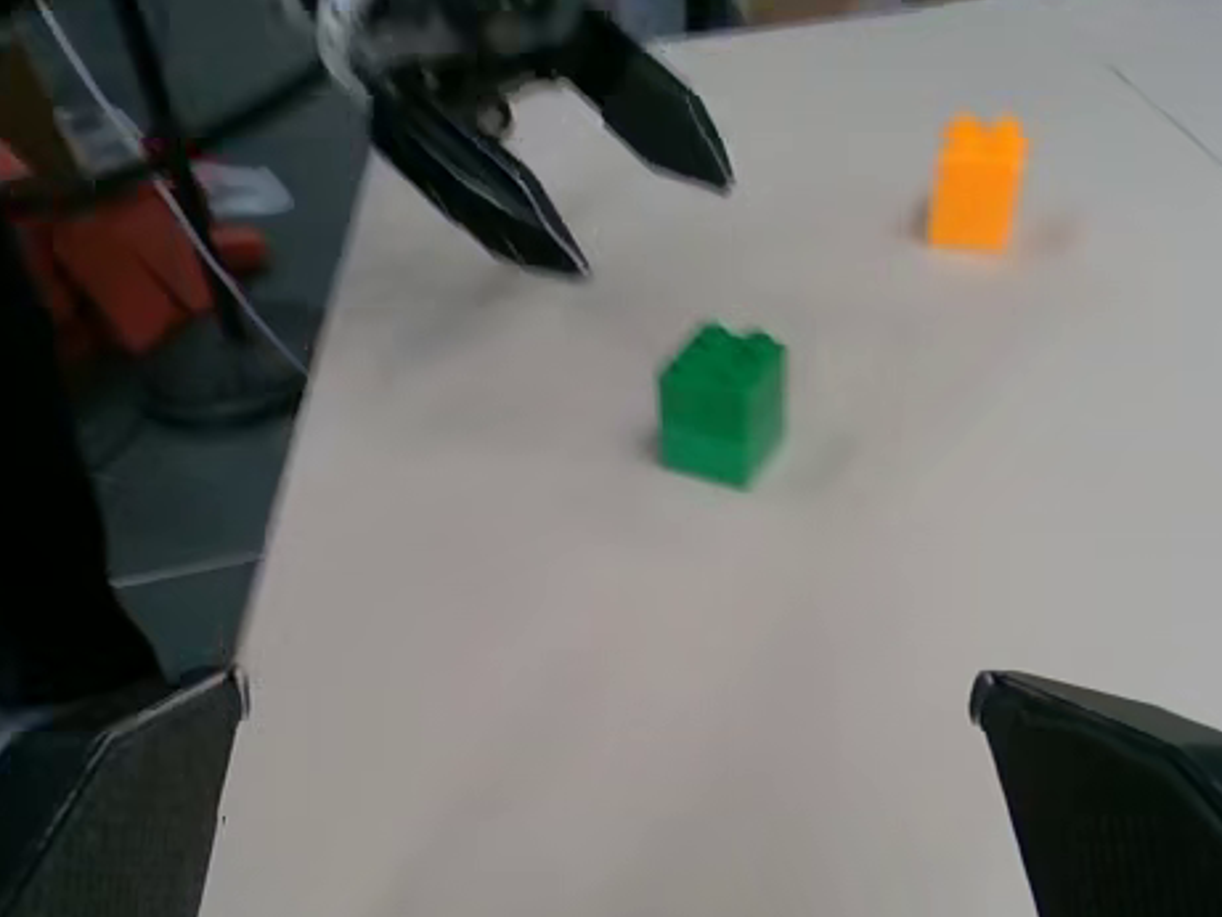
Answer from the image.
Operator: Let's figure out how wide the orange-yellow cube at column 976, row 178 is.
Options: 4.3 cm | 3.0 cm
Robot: 3.0 cm
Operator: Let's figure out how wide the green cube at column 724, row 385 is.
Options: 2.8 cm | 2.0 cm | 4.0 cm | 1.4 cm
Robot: 4.0 cm
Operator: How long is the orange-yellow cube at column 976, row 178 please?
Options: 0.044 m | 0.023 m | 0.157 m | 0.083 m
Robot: 0.044 m
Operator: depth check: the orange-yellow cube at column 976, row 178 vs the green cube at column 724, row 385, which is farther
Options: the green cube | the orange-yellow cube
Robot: the orange-yellow cube
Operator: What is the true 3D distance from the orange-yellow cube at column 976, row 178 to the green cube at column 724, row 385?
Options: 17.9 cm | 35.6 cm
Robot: 17.9 cm
